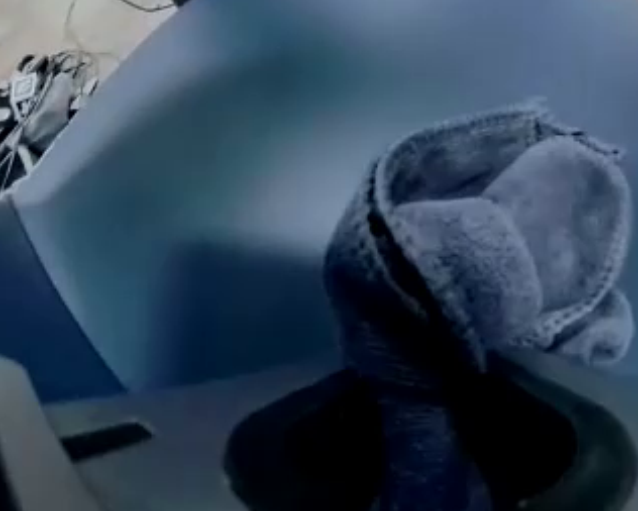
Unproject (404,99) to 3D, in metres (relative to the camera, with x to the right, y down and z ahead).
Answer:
(0.031, -0.062, 0.108)

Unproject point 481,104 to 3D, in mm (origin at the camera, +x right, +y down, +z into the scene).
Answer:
(63, -61, 101)

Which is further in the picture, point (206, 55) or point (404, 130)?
point (206, 55)

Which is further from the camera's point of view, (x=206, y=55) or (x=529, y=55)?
(x=206, y=55)

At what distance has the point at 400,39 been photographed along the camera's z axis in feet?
0.359

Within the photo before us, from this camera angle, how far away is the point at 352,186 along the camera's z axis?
0.112 metres

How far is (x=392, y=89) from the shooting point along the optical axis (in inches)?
4.31

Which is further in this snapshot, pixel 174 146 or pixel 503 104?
pixel 174 146

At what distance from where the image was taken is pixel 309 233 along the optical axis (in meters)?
0.115

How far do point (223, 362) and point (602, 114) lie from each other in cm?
19.4

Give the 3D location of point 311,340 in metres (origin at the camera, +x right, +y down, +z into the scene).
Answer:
(-0.003, 0.030, 0.115)

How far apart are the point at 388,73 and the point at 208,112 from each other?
78 mm

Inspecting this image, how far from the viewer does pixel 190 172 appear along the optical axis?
0.413 ft

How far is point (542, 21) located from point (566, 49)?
21 mm

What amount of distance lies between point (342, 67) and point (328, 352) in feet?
0.366

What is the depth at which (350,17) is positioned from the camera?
4.53 inches

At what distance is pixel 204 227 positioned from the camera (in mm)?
124

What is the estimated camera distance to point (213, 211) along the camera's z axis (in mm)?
123

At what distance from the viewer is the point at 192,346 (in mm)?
125

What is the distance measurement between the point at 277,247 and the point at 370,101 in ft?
0.218

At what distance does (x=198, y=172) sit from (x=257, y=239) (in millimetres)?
37
